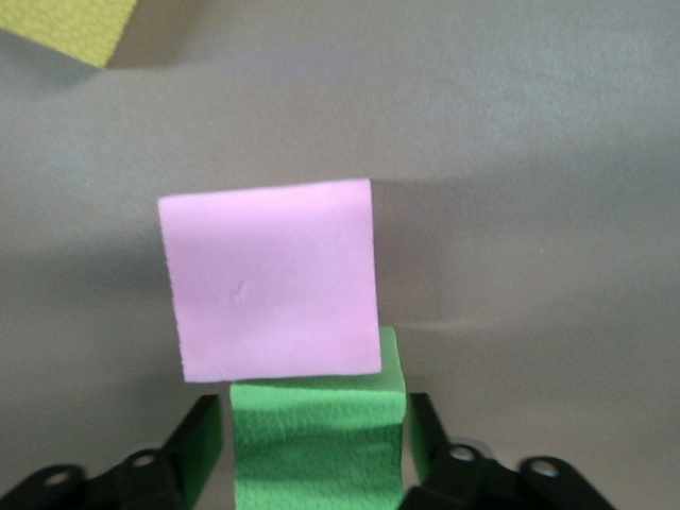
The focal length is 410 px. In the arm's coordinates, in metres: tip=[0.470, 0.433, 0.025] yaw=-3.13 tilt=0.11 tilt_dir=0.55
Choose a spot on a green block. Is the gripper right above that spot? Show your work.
Green block: pixel (320, 438)
Going straight down, the gripper lands at: (315, 406)
Gap right in the image: about 0.006 m
Gap up in the image: about 0.010 m (as if seen from straight overhead; perspective puts the point's pixel below the landing spot)
Image right, in the arm's axes = (cos(yaw), sin(yaw)) = (cos(-3.13), sin(-3.13)) = (-1.000, -0.012)
Image up, in the arm's axes = (-sin(yaw), cos(yaw)) = (0.012, -1.000)
Move = gap right * image right + gap up * image up = 0.006 * (-1.000, -0.012) + 0.010 * (0.012, -1.000) = (-0.006, -0.010) m
Target = tip + move = (0.470, 0.433) + (-0.006, -0.010) = (0.464, 0.423) m
Distance to move = sqrt((-0.006)^2 + (-0.010)^2) = 0.012 m
Lined up (within 0.02 m)? 0.012 < 0.02, so yes
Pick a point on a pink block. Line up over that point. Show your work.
Pink block: pixel (272, 268)
Going straight down, the gripper lands at: (315, 406)
Gap right in the image: about -0.005 m
Gap up in the image: about 0.064 m
Image right, in the arm's axes = (cos(yaw), sin(yaw)) = (cos(-3.13), sin(-3.13)) = (-1.000, -0.012)
Image up, in the arm's axes = (-sin(yaw), cos(yaw)) = (0.012, -1.000)
Move = gap right * image right + gap up * image up = -0.005 * (-1.000, -0.012) + 0.064 * (0.012, -1.000) = (0.006, -0.064) m
Target = tip + move = (0.470, 0.433) + (0.006, -0.064) = (0.476, 0.369) m
Distance to move = sqrt(0.006^2 + (-0.064)^2) = 0.064 m
Lined up before the move (within 0.02 m)? 0.064 >= 0.02, so no
